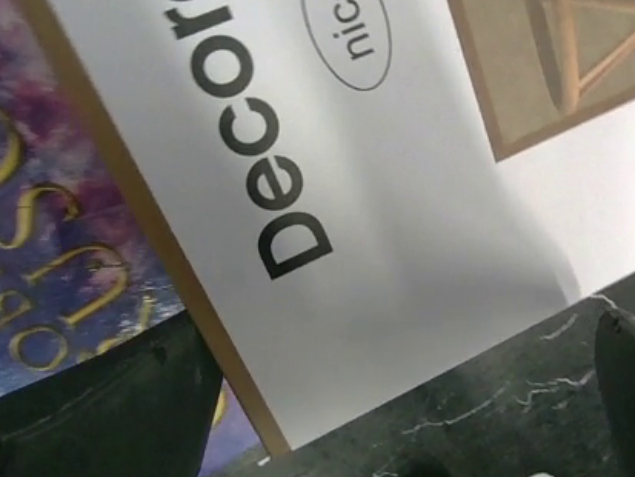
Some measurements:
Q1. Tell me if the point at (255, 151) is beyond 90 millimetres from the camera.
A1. Yes

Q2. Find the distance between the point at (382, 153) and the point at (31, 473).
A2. 76 millimetres

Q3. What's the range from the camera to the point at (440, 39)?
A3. 121 millimetres

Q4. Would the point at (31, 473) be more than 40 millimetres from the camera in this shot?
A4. Yes

